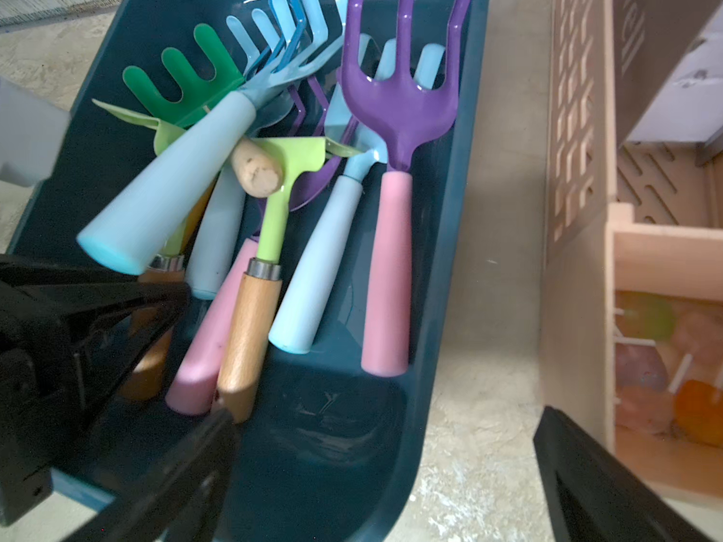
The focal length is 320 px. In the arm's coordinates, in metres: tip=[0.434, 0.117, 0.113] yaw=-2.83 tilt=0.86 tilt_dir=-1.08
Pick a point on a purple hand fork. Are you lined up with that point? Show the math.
Purple hand fork: at (407, 112)
Going straight down, the gripper lands at: (402, 428)
Error right in the picture ~ 0.001 m
Error up in the picture ~ 0.158 m
Picture right, in the arm's axes = (cos(yaw), sin(yaw)) = (cos(-2.83), sin(-2.83)) = (-0.952, -0.307)
Picture up, in the arm's axes = (-sin(yaw), cos(yaw)) = (0.307, -0.952)
Move = error right * picture right + error up * picture up = 0.001 * (-0.952, -0.307) + 0.158 * (0.307, -0.952) = (0.048, -0.151) m
Target = tip + move = (0.434, 0.117) + (0.048, -0.151) = (0.482, -0.034) m
Distance to move = sqrt(0.048**2 + (-0.151)**2) = 0.158 m
Lined up (within 0.02 m)? 0.158 >= 0.02, so no
